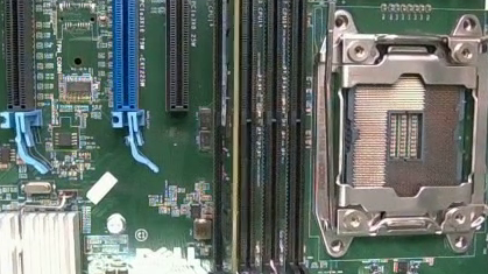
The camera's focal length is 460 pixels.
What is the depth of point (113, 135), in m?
0.185
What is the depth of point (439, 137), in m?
0.194
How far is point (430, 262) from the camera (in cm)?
20.0
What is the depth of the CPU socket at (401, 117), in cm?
19.3
